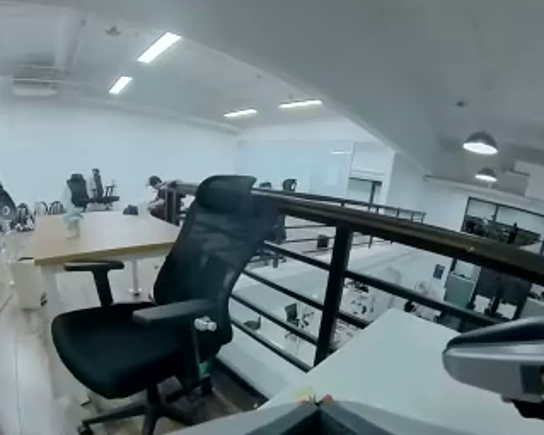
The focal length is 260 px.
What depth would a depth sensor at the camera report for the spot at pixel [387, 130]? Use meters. 4.12 meters.
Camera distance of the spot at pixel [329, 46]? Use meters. 2.67 meters.
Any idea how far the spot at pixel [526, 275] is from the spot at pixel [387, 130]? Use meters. 4.20 meters.
